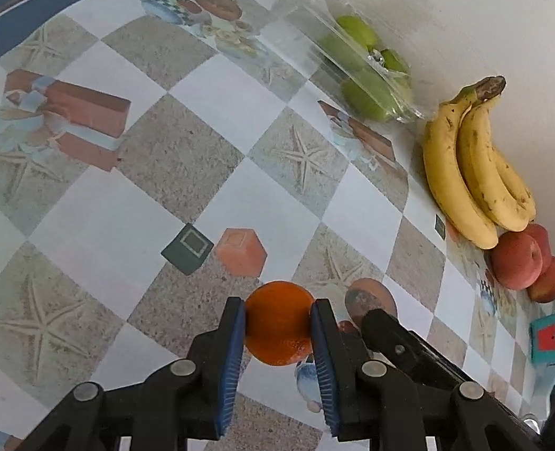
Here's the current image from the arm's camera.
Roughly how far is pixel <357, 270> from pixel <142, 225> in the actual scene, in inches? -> 5.7 in
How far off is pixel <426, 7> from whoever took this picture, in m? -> 0.284 m
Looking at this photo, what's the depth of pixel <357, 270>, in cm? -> 22.4 cm
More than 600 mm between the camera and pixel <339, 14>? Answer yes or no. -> no
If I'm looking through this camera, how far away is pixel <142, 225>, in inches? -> 6.3 in
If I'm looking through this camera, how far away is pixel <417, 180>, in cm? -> 30.9 cm
